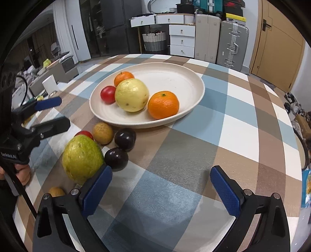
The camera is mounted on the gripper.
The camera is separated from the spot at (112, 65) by 34.6 cm.
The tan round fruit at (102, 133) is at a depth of 13.1 cm.
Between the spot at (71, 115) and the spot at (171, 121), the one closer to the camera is the spot at (171, 121).
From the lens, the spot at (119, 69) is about 31.0 cm away.
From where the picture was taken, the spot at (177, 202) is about 10.3 cm away.
